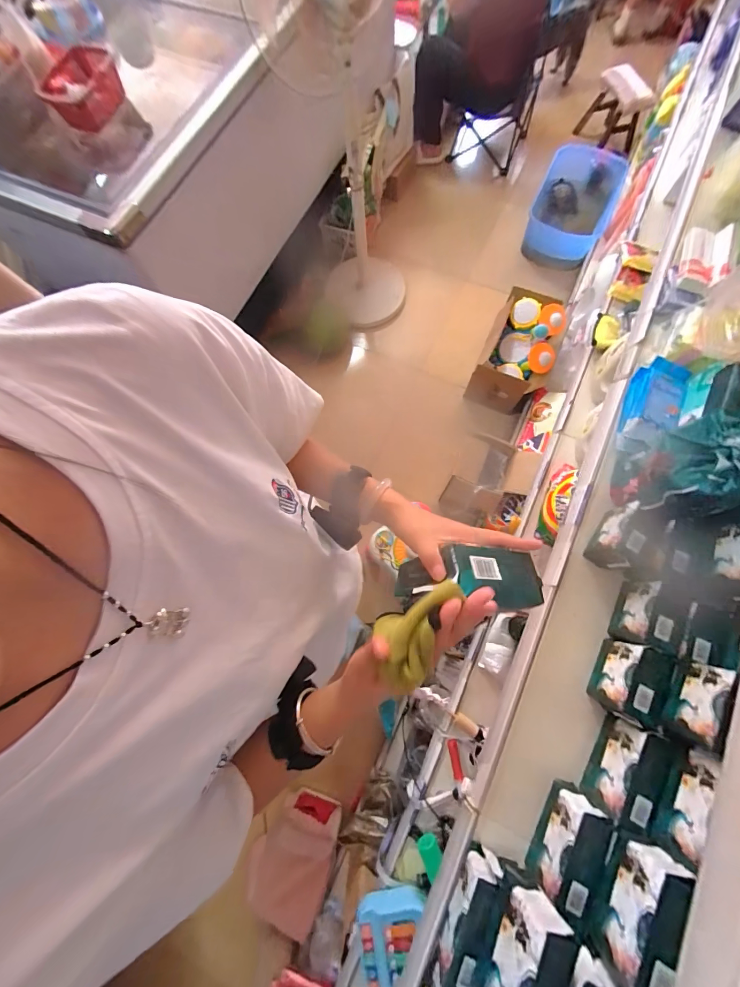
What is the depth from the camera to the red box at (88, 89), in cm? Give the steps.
Edge pixels: (57, 58), (115, 115)
Real span across the view ≈ 22.8 cm
Span in the image = √((115 − 57)² + (115 − 58)²) = 81 px
Focal length ≈ 350 px
Depth = focal length × real span / span in the image = 350 × 22.8 / 81 = 98.5 cm
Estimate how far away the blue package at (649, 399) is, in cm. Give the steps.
Edge pixels: (617, 430), (689, 371)
Real span across the view ≈ 18.8 cm
Span in the image = √((689 − 617)² + (430 − 371)²) = 93 px
Depth = focal length × real span / span in the image = 350 × 18.8 / 93 = 70.8 cm
